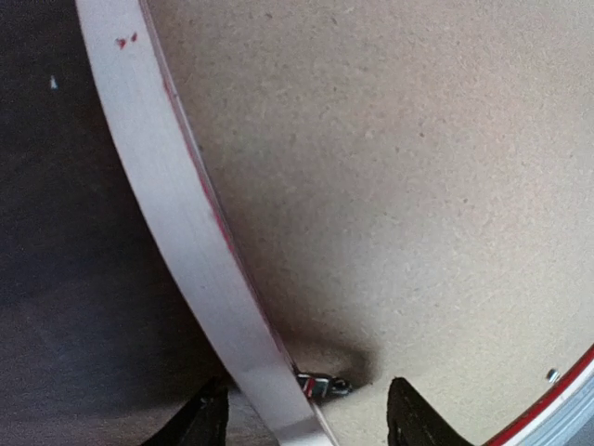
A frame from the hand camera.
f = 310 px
- the spot at (184,379) vs the spot at (157,169) depth delta: 1.1 inches
- closer to camera (the spot at (448,363) vs the spot at (251,260)): the spot at (251,260)
- the small metal clip at (320,383) distance to camera: 4.0 inches
